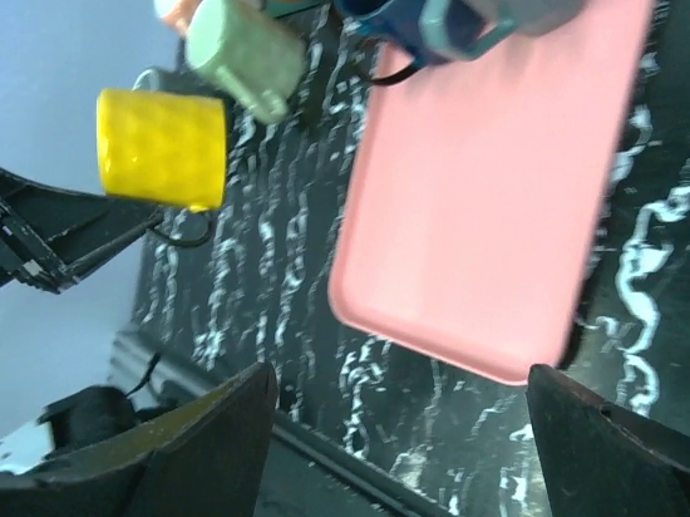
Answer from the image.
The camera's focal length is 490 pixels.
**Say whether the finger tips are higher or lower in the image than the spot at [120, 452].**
higher

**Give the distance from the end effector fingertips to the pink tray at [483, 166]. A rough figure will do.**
25 cm

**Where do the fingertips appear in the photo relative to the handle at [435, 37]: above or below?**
below

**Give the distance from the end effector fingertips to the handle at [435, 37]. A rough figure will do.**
22 cm

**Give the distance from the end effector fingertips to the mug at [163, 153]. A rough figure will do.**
30 cm

